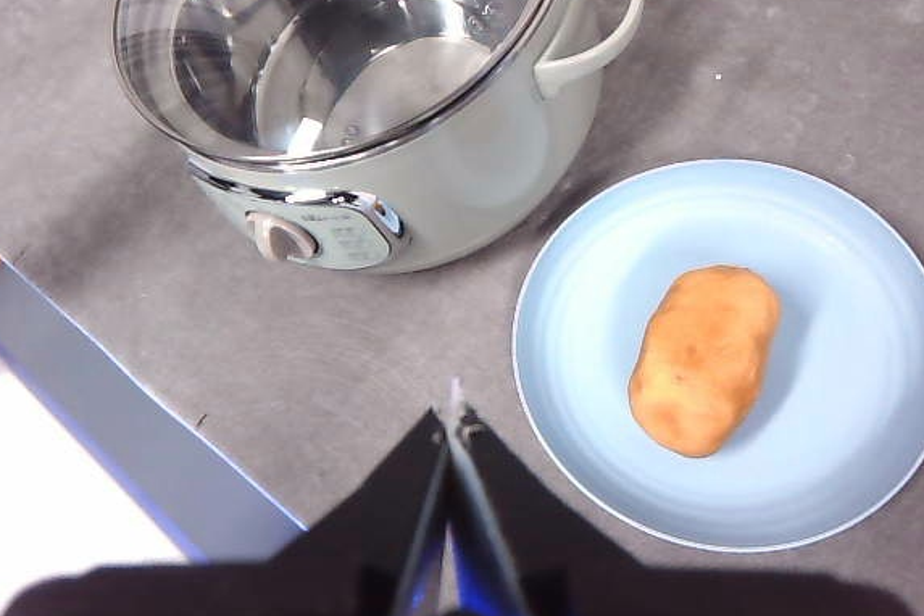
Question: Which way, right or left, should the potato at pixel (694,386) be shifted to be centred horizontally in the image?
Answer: Left.

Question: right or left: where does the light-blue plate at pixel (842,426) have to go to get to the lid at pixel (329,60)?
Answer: Left.

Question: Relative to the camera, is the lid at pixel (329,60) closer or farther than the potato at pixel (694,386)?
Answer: Farther.

